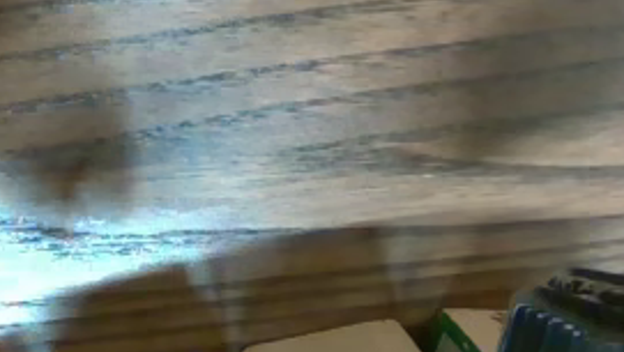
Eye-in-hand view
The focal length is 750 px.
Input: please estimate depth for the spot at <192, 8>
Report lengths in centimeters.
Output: 10 centimetres.
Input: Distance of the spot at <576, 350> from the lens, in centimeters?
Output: 10 centimetres.
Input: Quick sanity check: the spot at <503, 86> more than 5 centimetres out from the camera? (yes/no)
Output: Yes.
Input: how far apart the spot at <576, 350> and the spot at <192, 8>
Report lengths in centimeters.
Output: 6 centimetres.
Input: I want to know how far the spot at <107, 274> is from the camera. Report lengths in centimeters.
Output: 11 centimetres.
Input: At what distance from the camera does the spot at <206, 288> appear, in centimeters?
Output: 12 centimetres.
